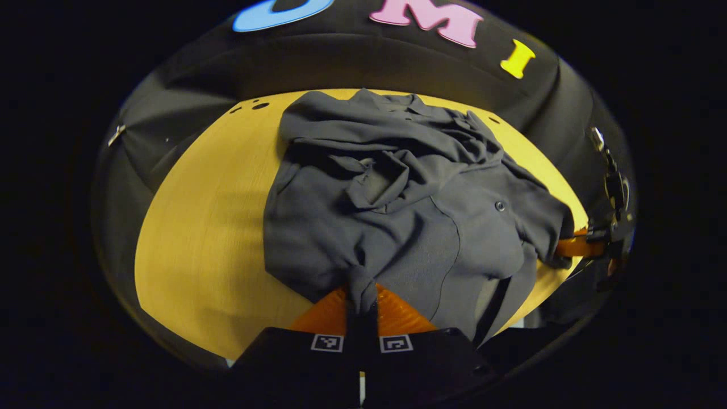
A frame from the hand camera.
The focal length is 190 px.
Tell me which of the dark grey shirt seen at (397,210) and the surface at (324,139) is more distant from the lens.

the surface at (324,139)

